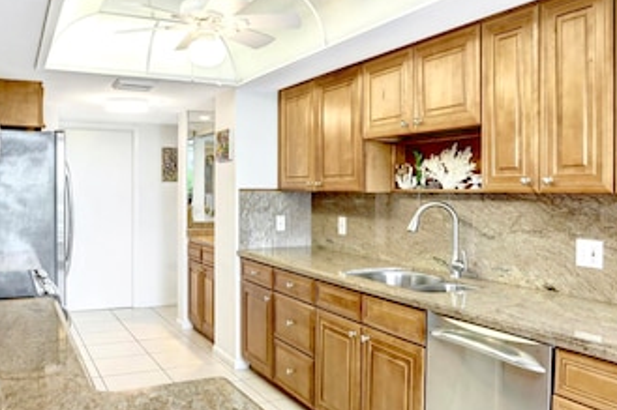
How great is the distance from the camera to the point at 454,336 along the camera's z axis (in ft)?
7.89

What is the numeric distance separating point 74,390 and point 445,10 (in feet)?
6.96

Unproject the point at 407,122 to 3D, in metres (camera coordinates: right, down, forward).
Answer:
(0.54, -0.46, 3.20)

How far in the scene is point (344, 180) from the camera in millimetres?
3743

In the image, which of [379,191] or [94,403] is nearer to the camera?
[94,403]

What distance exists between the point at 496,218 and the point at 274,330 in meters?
1.70

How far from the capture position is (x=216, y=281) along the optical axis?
4828 mm

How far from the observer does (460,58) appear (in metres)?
2.86

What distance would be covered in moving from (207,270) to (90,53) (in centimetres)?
223

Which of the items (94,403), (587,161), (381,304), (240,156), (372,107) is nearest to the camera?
(94,403)

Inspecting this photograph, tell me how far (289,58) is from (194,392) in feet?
8.75

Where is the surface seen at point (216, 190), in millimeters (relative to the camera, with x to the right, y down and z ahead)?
(-773, -129, 4779)

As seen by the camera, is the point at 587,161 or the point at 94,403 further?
the point at 587,161

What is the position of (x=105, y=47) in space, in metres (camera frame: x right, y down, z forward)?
(-1.34, -1.04, 3.71)

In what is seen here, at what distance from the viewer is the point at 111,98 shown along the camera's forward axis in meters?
4.74

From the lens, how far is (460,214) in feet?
10.8

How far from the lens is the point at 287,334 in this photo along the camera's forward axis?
380cm

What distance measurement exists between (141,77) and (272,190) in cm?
135

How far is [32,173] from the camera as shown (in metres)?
3.88

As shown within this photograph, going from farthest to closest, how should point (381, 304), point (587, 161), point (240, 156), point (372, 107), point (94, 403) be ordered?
1. point (240, 156)
2. point (372, 107)
3. point (381, 304)
4. point (587, 161)
5. point (94, 403)

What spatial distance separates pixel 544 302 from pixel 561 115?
797mm

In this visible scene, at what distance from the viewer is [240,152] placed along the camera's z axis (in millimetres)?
4432

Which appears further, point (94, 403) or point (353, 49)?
point (353, 49)
